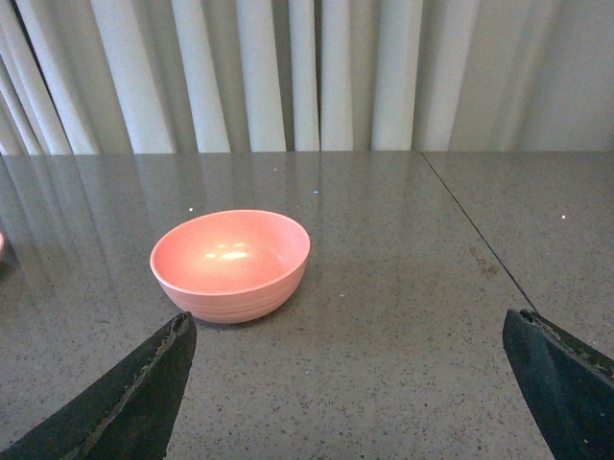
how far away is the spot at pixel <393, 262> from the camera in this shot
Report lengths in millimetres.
It's 408 mm away.
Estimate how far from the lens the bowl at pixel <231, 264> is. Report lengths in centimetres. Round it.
About 39 cm from the camera.
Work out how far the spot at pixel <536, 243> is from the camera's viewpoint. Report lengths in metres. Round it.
It's roughly 0.43 m from the lens.
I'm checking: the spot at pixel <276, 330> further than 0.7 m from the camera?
No.
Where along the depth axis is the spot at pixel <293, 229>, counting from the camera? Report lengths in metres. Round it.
Looks like 0.37 m.
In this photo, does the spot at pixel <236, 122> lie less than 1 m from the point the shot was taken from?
Yes.
